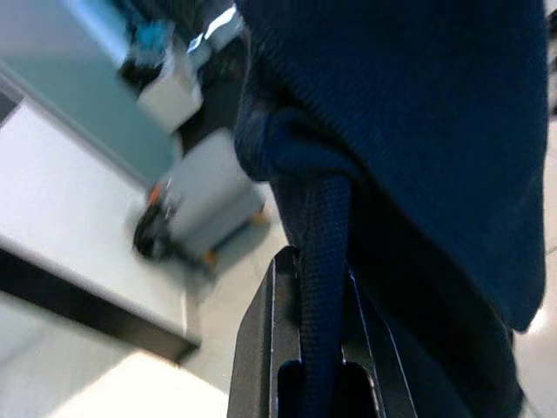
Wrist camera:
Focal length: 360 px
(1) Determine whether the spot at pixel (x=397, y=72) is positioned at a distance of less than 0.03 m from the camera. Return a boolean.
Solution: false
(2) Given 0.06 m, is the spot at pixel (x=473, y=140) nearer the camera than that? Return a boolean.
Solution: false
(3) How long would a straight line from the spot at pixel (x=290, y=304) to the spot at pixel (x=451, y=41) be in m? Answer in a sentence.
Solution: The straight-line distance between the spot at pixel (x=290, y=304) and the spot at pixel (x=451, y=41) is 0.064 m.
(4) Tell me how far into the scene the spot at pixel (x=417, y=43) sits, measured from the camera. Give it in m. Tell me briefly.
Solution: The spot at pixel (x=417, y=43) sits 0.071 m from the camera.
